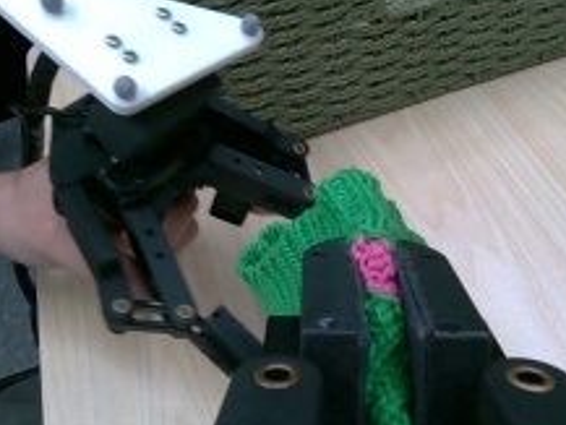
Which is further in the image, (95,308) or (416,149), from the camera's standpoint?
(416,149)

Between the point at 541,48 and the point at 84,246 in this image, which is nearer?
the point at 84,246

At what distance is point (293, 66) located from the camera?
0.349 metres

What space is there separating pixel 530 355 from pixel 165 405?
18.4cm

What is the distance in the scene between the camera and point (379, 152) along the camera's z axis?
374 millimetres

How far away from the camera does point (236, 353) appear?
0.678 ft

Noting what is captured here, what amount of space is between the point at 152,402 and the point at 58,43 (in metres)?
0.183

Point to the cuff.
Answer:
(384, 322)

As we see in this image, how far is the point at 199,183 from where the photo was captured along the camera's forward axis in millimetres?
246

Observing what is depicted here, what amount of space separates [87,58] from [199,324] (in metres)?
0.099

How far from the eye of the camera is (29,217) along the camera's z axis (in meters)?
0.271

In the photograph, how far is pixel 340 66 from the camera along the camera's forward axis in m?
0.358

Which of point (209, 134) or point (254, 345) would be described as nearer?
point (254, 345)

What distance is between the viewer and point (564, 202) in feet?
1.060

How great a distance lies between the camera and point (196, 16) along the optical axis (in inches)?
8.14

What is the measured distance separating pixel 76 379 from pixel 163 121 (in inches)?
6.46

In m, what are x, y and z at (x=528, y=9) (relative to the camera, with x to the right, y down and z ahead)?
(0.158, -0.131, 0.363)

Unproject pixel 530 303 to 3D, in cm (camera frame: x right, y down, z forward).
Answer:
(12.9, 4.8, 28.6)
